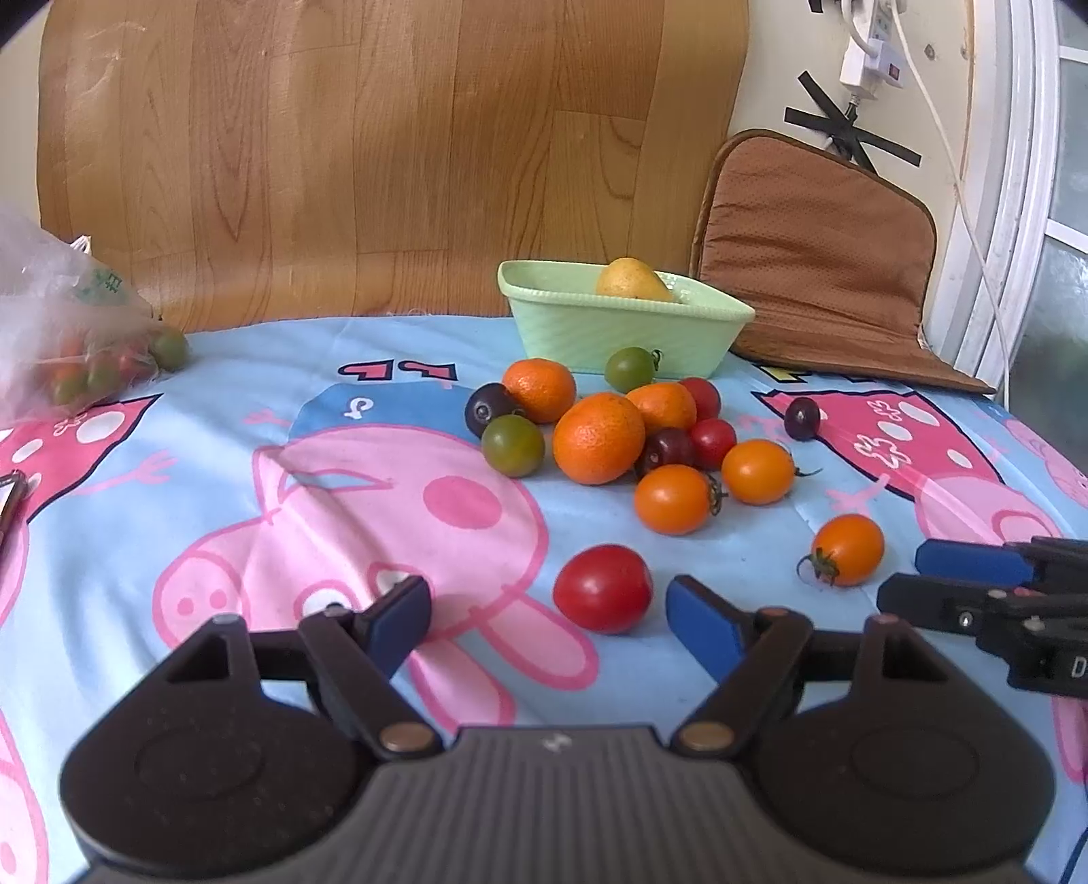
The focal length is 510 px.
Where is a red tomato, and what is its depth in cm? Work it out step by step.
Position in the image: (602, 590)
Edge pixels: (559, 572), (649, 603)
Size in the image = √((649 - 559)² + (603 - 572)²) = 95 px
Physical size ≈ 2.9 cm
Depth = focal length × physical size / size in the image = 510 × 2.9 / 95 = 15.6 cm
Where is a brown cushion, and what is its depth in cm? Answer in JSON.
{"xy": [825, 247], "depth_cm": 46.9}
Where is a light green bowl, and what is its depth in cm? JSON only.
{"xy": [572, 326], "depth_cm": 29.6}
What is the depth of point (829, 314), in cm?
51.0
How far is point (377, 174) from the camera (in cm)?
37.9
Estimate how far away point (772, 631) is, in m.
0.090
